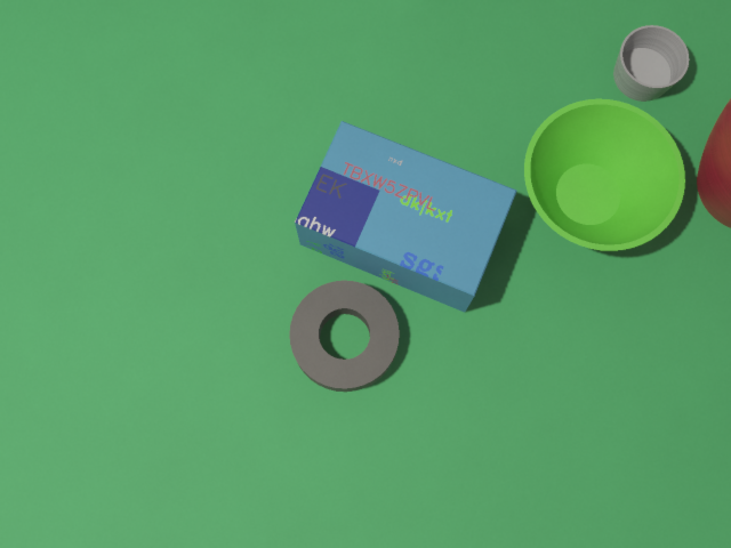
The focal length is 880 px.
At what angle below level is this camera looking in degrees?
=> 76
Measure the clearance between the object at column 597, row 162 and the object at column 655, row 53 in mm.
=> 29
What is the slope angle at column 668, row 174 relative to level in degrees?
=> 63
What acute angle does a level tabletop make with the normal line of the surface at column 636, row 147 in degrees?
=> 32
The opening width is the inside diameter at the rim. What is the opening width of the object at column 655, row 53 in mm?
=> 42
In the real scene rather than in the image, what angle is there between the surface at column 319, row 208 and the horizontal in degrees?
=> 0
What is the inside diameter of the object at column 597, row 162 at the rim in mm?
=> 92
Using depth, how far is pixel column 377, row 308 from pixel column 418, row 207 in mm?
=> 69
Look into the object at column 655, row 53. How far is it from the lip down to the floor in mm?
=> 23
